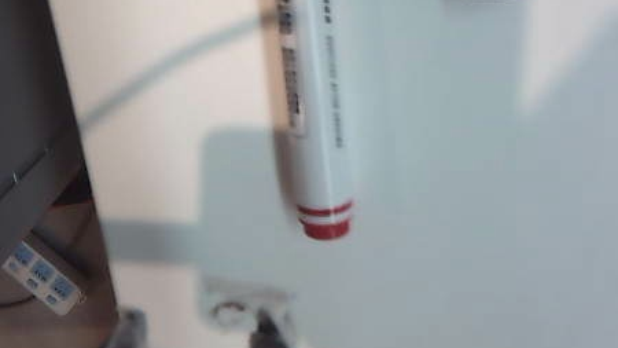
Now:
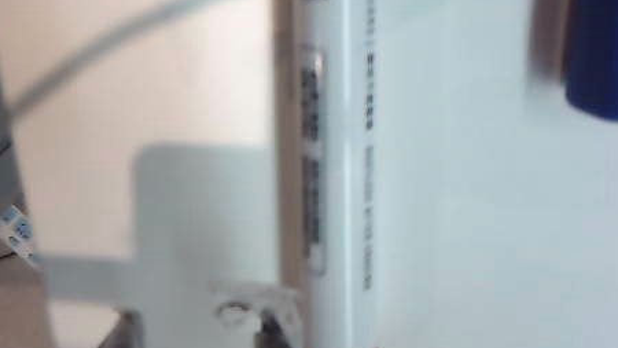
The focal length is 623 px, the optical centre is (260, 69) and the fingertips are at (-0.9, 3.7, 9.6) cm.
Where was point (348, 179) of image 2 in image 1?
[316, 60]
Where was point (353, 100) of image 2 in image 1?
[314, 0]
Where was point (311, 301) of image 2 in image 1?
[297, 158]
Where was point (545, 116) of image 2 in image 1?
[455, 11]
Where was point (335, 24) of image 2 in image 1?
out of view
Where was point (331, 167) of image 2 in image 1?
[303, 51]
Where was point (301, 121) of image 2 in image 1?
[279, 22]
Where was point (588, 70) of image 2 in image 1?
out of view
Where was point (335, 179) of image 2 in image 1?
[307, 61]
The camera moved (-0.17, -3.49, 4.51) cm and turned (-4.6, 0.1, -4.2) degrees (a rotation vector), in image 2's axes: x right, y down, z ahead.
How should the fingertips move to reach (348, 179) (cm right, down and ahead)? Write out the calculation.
Match in image 1: (316, 60)
Lens distortion: small
Corrected for the turn = (316, 60) rotated by (4.6, -0.1, 4.2) degrees = (317, 14)
Shift in y = 14 − 179 = -165 px
Pixels from centre = 14 − 69 = -55 px
Depth = (focal length × move down − pixels from centre × move ahead) / shift = (623 × (-3.49) − (-55) × 4.51) / (-165) = (-2174.27 − (-248.05)) / (-165) = -1926.22 / (-165) = 11.7 cm
Right of the camera = (x − centre x) × depth / focal length = (348 − 260) × 11.7 / 623 = 1.7 cm
Down from the camera = (y − centre y) × depth / focal length = (179 − 69) × 11.7 / 623 = 2.1 cm
Offset = (right, down, depth) − fingertips = (1.7, 2.1, 11.7) − (-0.9, 3.7, 9.6) = (2.6, -1.6, 2.1) cm
Between the fingers? no
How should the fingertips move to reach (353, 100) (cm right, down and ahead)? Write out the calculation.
Match in image 1: (314, 0)
Lens distortion: small
Corrected for the turn = (314, 0) rotated by (4.6, -0.1, 4.2) degrees = (320, -47)
Shift in y = -47 − 100 = -147 px
Pixels from centre = -47 − 69 = -116 px
Depth = (focal length × move down − pixels from centre × move ahead) / shift = (623 × (-3.49) − (-116) × 4.51) / (-147) = (-2174.27 − (-523.16)) / (-147) = -1651.11 / (-147) = 11.2 cm
Right of the camera = (x − centre x) × depth / focal length = (353 − 260) × 11.2 / 623 = 1.7 cm
Down from the camera = (y − centre y) × depth / focal length = (100 − 69) × 11.2 / 623 = 0.6 cm
Offset = (right, down, depth) − fingertips = (1.7, 0.6, 11.2) − (-0.9, 3.7, 9.6) = (2.6, -3.1, 1.6) cm
Between the fingers? no
